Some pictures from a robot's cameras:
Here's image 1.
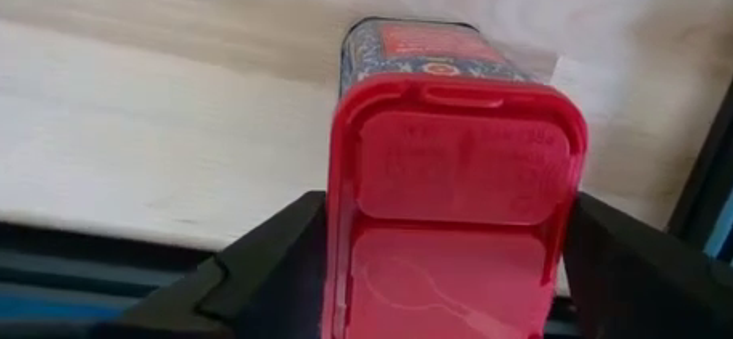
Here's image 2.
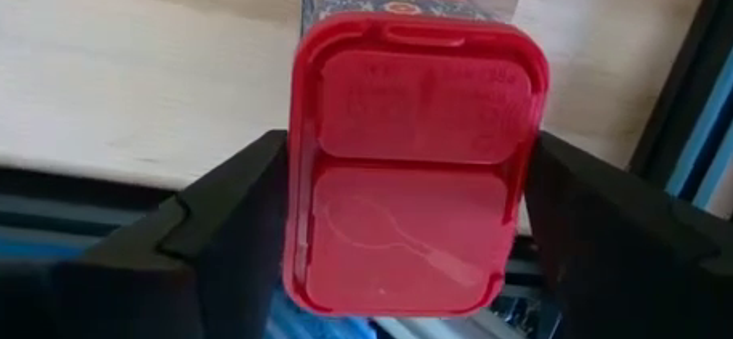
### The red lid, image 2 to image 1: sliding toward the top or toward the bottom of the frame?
toward the bottom

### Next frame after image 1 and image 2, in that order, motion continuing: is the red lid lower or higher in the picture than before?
higher

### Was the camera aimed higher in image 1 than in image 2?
yes

